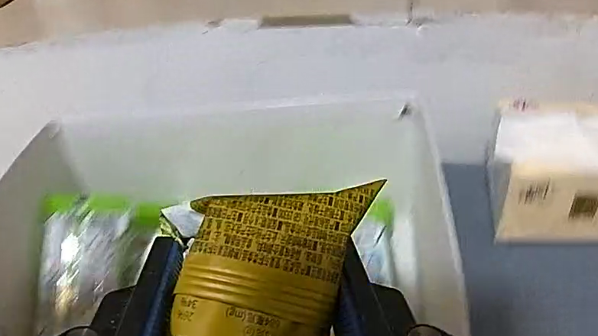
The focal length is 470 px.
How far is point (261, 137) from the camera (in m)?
0.33
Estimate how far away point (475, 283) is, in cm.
29.8
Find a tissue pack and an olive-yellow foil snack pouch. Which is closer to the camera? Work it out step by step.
Tissue pack: pixel (569, 172), depth ≈ 26.5 cm
Olive-yellow foil snack pouch: pixel (258, 278), depth ≈ 9.6 cm
Compare the depths: 9.6 < 26.5
Answer: olive-yellow foil snack pouch
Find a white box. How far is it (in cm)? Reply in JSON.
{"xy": [323, 143], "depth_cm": 32.7}
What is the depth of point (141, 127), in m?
0.34
